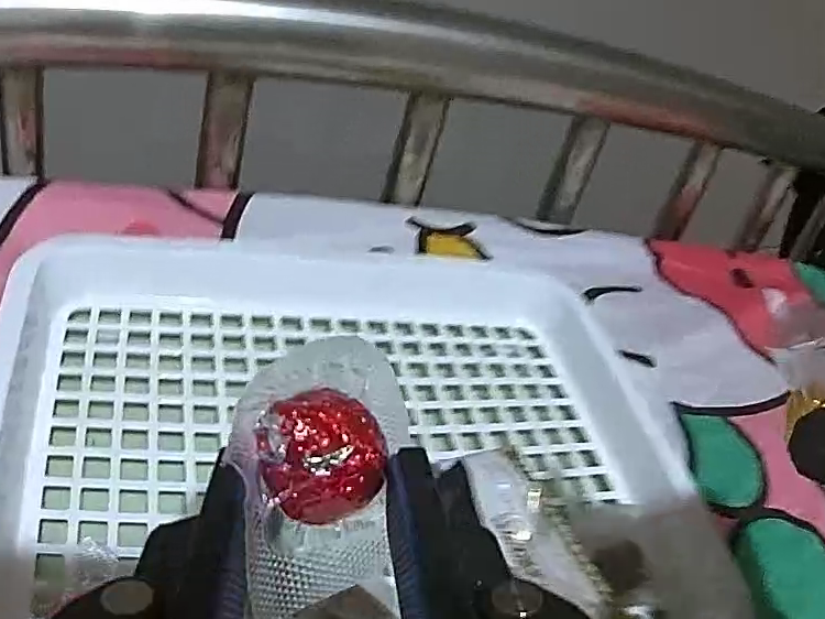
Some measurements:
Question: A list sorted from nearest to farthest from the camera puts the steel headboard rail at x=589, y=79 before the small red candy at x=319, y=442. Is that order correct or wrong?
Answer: Wrong.

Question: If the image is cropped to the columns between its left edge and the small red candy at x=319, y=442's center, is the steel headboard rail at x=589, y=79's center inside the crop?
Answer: No.

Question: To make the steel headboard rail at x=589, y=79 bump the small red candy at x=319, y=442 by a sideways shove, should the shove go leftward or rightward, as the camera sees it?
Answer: Leftward.

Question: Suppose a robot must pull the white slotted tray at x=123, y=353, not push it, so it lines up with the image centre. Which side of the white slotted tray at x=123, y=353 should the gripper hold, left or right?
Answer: Right.

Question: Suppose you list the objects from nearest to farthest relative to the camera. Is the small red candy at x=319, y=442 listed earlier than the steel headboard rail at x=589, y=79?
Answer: Yes.

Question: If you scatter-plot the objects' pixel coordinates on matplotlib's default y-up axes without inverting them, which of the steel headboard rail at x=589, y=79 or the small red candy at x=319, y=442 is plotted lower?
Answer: The steel headboard rail.

